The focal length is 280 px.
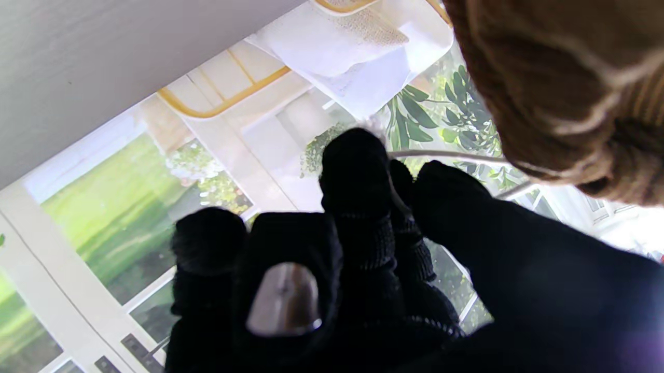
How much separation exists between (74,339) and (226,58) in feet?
1.417

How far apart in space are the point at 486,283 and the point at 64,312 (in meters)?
0.506

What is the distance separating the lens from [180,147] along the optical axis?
40.5 cm

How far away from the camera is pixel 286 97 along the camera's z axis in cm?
45.4

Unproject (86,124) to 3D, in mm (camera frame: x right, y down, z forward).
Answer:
(-309, -73, 343)

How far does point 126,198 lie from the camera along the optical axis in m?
0.385

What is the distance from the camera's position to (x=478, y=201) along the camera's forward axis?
7.7 cm

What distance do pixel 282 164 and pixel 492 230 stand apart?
0.403 meters

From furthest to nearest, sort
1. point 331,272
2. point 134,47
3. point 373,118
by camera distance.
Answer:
point 373,118, point 134,47, point 331,272

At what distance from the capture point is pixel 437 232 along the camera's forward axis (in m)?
0.084

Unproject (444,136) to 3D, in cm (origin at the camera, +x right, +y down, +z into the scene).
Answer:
(21.3, -9.5, 56.9)

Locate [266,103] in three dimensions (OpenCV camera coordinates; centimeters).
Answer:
(-11.2, -12.6, 44.3)

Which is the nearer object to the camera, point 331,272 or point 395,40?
point 331,272

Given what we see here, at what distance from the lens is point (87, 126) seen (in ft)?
1.149

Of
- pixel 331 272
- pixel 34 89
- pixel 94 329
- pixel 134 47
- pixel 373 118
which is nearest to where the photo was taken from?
pixel 331 272

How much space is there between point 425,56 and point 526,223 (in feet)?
1.813

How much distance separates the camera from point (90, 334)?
1.191 ft

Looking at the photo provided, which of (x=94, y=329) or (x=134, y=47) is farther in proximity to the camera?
(x=94, y=329)

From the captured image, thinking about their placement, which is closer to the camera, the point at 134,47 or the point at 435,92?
the point at 134,47

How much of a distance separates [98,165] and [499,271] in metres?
0.483

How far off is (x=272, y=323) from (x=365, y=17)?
0.549 metres

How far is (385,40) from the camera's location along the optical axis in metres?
0.510

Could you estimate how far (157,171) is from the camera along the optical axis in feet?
1.297
